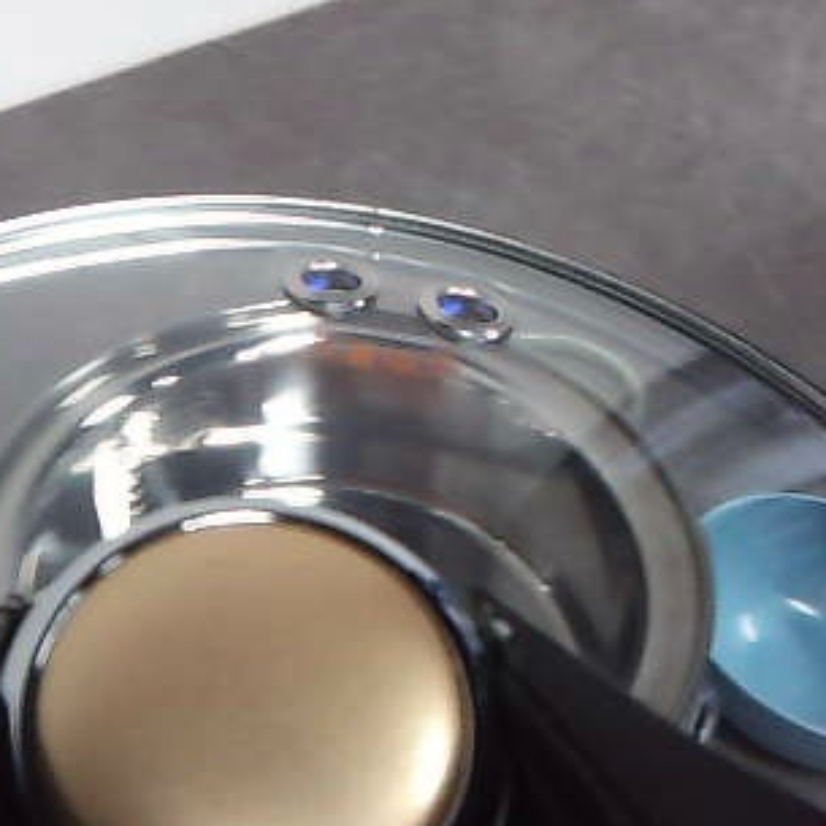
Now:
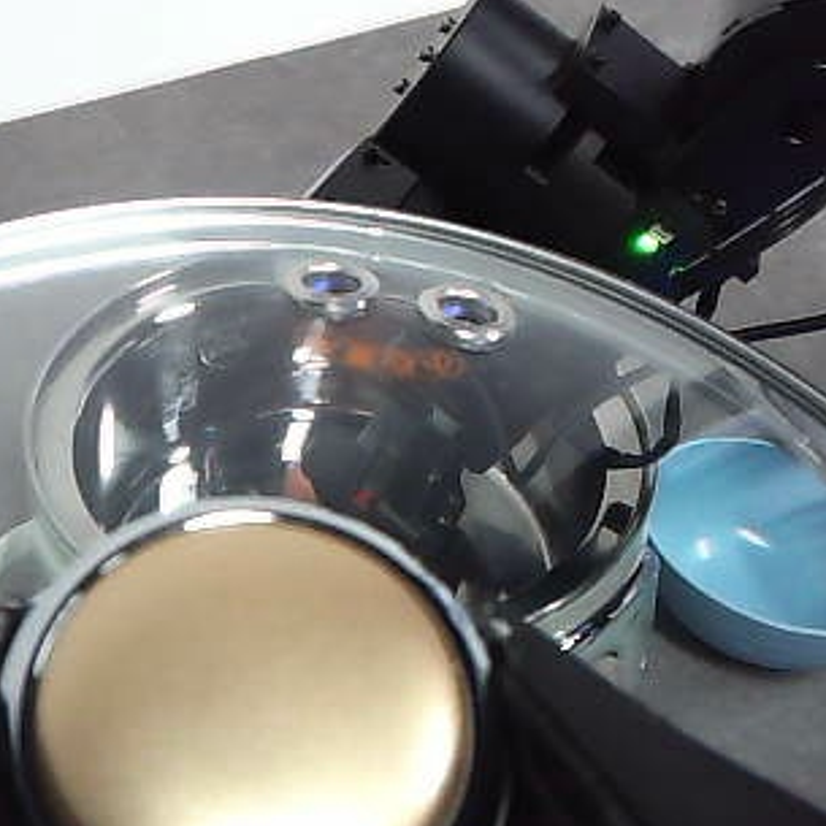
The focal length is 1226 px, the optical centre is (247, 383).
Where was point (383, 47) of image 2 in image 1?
[338, 23]
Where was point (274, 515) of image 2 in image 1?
moved
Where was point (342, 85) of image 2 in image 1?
[298, 71]
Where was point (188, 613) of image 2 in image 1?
moved
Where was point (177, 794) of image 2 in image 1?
moved
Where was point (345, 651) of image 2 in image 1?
moved
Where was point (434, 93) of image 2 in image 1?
moved
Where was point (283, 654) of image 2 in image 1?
moved
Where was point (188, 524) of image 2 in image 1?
moved
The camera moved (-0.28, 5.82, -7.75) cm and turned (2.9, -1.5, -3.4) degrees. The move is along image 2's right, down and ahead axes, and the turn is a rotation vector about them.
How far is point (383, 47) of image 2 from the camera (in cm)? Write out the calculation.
In image 1: (338, 23)
Lens distortion: small
Without the rotation = (338, 23) rotated by (-2.9, 1.5, 3.4) degrees = (388, 96)
Disparity in y = 96 − 47 = 49 px
Pixels from centre = 96 − 383 = -287 px
Depth = (focal length × move down − pixels from centre × move ahead) ÷ disparity = (1226 × 5.82 − (-287) × (-7.75)) ÷ 49 = (7135.32 − 2224.25) ÷ 49 = 4911.07 ÷ 49 = 100.2 cm
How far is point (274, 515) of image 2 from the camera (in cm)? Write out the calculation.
In image 1: it moved, so can't triangulate
Depth by eye ≈ 11.4 cm
